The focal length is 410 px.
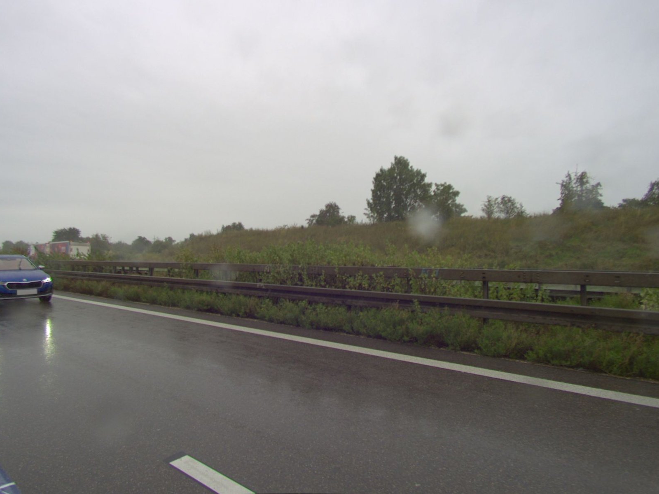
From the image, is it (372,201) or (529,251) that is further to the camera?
(372,201)

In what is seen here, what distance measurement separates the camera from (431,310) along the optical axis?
6.88 m

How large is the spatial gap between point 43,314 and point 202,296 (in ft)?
12.9

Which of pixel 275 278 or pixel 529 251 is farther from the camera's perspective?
pixel 529 251

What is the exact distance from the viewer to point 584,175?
2255 inches

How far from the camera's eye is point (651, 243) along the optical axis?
27000mm

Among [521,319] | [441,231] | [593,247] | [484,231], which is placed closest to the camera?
[521,319]

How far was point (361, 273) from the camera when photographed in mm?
7811

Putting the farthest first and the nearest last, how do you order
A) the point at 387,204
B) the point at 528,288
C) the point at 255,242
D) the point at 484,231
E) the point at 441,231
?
1. the point at 387,204
2. the point at 255,242
3. the point at 441,231
4. the point at 484,231
5. the point at 528,288

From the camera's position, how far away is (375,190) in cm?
5861

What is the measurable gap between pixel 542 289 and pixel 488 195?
3375 cm

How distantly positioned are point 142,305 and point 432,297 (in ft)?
28.3

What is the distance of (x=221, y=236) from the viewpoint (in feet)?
199

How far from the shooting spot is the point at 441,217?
42.0 meters

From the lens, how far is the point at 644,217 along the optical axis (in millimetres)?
30425

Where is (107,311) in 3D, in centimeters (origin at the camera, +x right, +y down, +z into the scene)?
(-591, 166, 1055)

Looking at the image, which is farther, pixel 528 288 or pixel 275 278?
pixel 275 278

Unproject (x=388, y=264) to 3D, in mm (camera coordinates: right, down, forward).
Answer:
(1111, 329, 7929)

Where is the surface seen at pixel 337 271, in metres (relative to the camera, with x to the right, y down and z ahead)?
(0.15, 0.48, 8.25)

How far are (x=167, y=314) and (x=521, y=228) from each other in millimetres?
30559

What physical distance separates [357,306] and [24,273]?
10.3 m

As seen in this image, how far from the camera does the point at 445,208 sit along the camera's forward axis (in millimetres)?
41961

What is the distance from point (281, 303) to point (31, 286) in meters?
8.13
